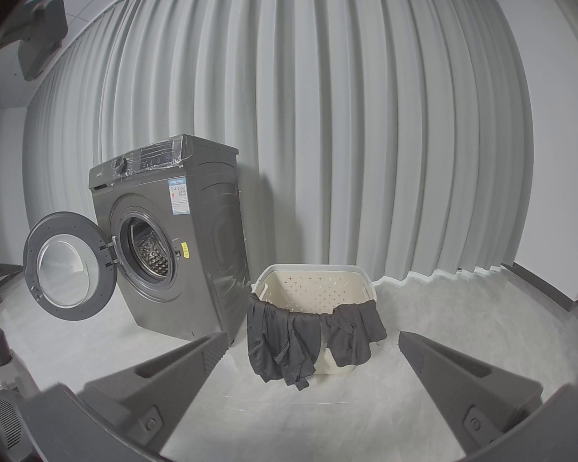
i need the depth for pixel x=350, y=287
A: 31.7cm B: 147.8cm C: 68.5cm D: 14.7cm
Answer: C
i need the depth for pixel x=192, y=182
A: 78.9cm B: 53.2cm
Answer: B
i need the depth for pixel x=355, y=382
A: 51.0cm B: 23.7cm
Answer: A
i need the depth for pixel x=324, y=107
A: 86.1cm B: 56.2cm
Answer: A
